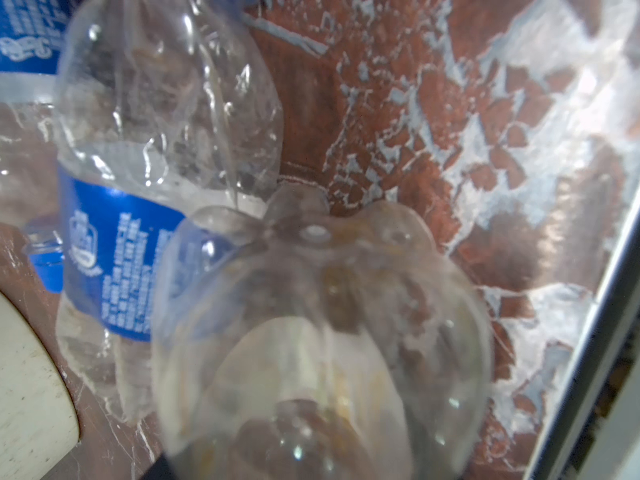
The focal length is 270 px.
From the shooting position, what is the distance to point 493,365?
0.09 metres

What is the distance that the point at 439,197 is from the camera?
0.253 ft

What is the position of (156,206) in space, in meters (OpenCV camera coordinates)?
(-0.043, -0.008, 0.067)

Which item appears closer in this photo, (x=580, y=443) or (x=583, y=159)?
(x=583, y=159)

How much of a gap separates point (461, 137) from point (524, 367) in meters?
0.07

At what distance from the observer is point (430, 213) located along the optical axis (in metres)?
0.08

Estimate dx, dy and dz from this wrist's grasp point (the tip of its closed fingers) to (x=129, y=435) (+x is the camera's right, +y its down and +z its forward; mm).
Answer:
(-161, 111, 132)

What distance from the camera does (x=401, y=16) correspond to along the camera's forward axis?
0.07 m

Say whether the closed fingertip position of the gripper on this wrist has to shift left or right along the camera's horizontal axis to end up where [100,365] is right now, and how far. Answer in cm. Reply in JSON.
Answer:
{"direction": "left", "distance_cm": 7.1}

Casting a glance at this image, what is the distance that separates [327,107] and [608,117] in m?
0.06

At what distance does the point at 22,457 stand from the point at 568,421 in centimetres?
39.2

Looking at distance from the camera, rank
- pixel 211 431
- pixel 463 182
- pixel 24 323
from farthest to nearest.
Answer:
pixel 24 323, pixel 463 182, pixel 211 431

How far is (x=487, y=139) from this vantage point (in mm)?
69

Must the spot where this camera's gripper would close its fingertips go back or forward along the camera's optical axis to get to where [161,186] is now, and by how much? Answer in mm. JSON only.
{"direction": "back", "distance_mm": 28}

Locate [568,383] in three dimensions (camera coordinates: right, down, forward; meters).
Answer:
(0.069, 0.037, 0.081)

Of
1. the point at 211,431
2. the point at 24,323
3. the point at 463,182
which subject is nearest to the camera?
the point at 211,431

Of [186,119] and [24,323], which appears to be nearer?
[186,119]

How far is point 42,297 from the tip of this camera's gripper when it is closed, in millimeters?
258

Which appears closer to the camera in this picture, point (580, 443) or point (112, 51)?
point (112, 51)

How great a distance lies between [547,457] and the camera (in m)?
0.09

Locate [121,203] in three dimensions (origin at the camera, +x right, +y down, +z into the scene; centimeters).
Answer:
(-5.2, -0.9, 6.6)

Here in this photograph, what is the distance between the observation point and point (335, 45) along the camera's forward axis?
75 millimetres

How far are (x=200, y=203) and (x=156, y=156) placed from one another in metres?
0.01

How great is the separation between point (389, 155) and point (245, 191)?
42mm

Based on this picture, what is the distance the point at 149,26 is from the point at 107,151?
2.9 cm

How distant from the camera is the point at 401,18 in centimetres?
6.8

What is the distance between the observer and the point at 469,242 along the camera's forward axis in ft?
0.26
